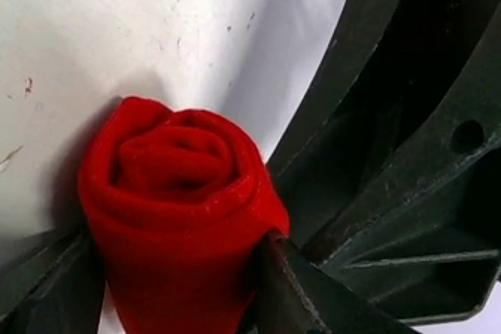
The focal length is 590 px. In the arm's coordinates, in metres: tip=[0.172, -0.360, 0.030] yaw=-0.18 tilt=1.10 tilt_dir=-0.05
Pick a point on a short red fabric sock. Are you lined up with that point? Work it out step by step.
Short red fabric sock: pixel (181, 203)
Where the gripper would land, going straight down: (112, 205)
Offset right in the image ≈ -0.013 m, ignoring height (the point only appears right of the landing spot because of the viewpoint)
Offset up in the image ≈ 0.028 m
Image right, in the arm's axes = (cos(yaw), sin(yaw)) = (cos(-0.18), sin(-0.18)) = (0.984, -0.179)
Image up, in the arm's axes = (-sin(yaw), cos(yaw)) = (0.179, 0.984)
Move = offset right × image right + offset up × image up = -0.013 × (0.984, -0.179) + 0.028 × (0.179, 0.984) = (-0.008, 0.030) m
New position = tip + move = (0.172, -0.360) + (-0.008, 0.030) = (0.164, -0.330) m
Distance to move = √((-0.008)² + 0.030²) = 0.031 m
Lined up (within 0.02 m)? 0.031 ≥ 0.02, so no
